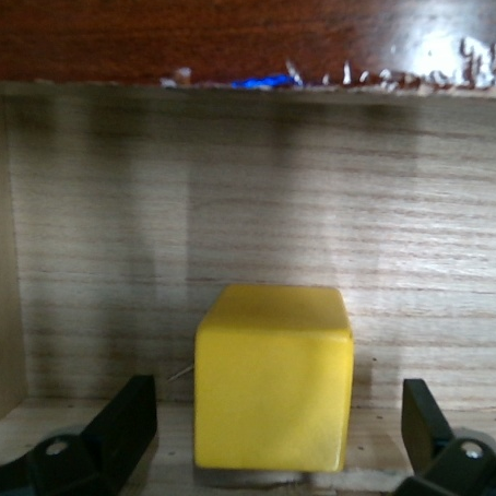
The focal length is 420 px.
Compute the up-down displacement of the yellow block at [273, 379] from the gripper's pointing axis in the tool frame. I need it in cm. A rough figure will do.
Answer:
up by 2
